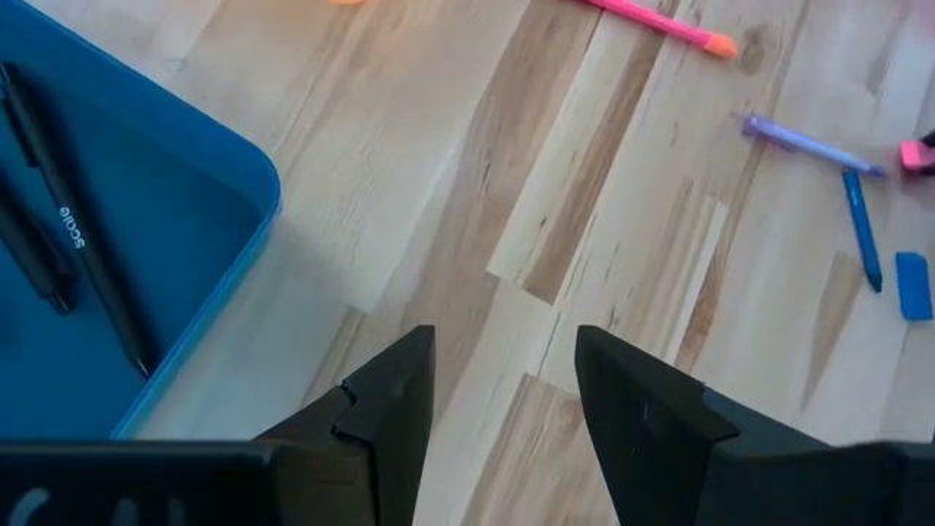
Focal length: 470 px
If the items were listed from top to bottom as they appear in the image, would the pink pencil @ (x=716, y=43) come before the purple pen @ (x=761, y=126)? Yes
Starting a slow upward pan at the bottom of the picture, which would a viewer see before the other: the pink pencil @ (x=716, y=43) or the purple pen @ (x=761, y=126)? The purple pen
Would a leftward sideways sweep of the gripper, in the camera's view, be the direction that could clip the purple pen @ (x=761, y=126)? No
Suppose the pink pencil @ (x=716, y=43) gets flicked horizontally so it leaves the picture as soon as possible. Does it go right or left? Right
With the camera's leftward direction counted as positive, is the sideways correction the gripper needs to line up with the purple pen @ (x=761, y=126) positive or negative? Negative
